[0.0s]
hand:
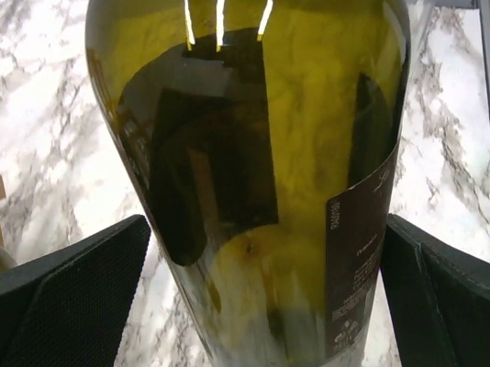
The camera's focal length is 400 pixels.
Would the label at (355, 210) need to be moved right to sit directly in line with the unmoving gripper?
No

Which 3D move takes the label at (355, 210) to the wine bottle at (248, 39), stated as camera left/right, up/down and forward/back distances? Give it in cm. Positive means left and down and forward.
[2.4, -3.2, -2.4]

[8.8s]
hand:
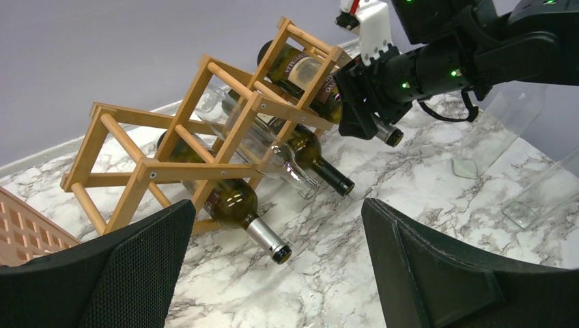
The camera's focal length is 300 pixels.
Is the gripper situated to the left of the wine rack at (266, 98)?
No

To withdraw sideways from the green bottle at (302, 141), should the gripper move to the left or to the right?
left

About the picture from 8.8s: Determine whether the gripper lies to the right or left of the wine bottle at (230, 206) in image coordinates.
right

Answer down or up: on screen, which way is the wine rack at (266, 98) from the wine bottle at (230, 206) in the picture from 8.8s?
up

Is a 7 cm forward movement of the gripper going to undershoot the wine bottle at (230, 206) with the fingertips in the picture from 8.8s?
Yes

